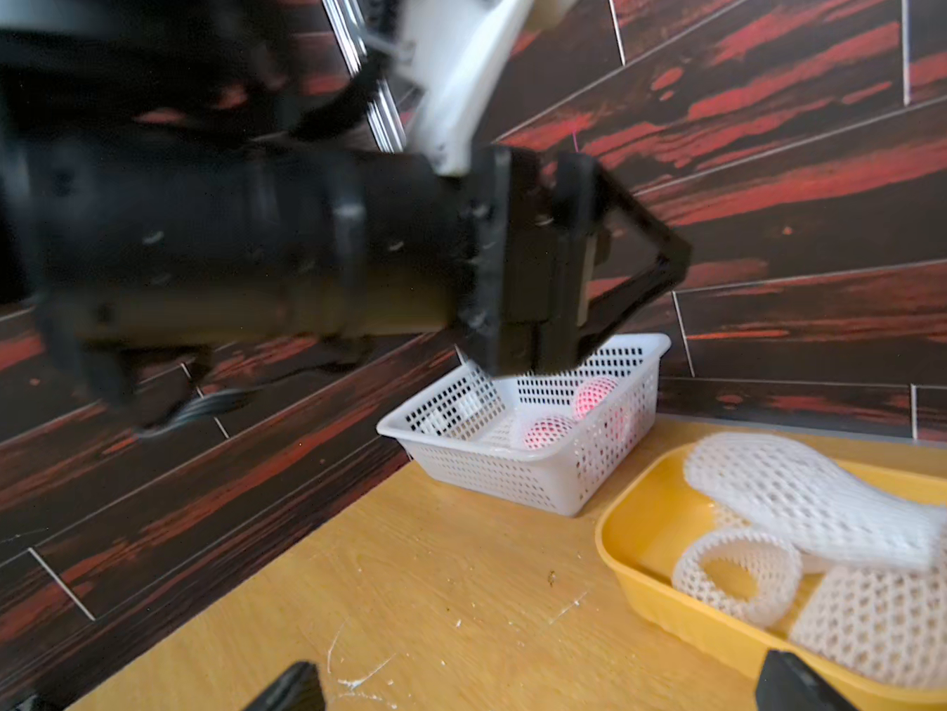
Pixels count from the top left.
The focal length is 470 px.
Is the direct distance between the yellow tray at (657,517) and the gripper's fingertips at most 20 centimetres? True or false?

false

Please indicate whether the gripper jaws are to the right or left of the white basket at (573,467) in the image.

left

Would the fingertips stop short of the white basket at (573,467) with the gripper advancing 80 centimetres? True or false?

false

